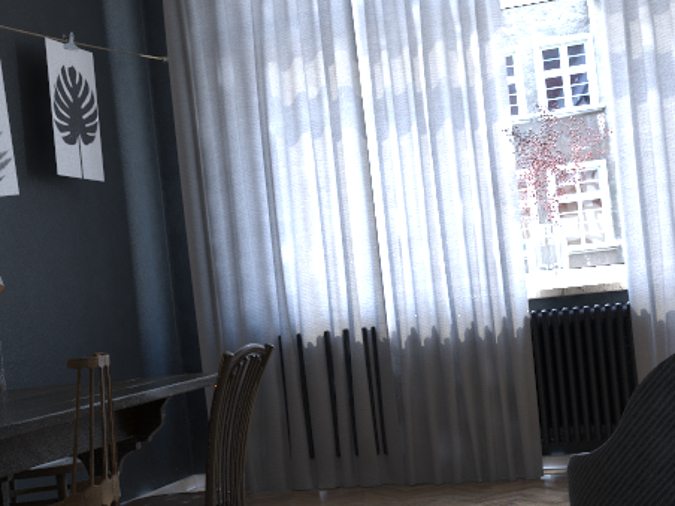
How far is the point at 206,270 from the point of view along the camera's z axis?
6359 millimetres

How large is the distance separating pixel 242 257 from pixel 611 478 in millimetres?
4029

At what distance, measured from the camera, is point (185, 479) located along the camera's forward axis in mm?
6455

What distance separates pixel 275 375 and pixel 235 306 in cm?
38

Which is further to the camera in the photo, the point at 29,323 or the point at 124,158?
the point at 124,158

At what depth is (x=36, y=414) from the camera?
3046 millimetres

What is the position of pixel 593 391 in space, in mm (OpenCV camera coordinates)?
(1120, 610, 5819)

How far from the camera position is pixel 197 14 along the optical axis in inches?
250

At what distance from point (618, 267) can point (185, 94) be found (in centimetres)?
219

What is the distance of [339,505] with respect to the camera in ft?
18.7

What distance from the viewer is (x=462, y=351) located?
593 centimetres

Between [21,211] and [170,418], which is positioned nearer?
[21,211]

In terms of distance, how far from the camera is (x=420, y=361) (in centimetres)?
604

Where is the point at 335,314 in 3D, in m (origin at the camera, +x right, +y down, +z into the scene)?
(-0.01, 0.29, 6.16)

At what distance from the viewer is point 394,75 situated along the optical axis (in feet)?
19.8

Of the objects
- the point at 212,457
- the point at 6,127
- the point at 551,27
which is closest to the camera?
the point at 212,457

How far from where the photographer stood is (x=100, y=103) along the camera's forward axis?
6116mm

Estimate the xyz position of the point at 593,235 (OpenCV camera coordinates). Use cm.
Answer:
(118, -8, 618)

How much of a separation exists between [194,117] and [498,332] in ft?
5.84

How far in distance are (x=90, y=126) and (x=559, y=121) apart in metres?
2.15

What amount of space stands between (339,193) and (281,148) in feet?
1.25

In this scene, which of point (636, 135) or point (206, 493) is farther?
point (636, 135)

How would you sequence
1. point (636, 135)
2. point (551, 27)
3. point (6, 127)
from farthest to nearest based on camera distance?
1. point (551, 27)
2. point (636, 135)
3. point (6, 127)
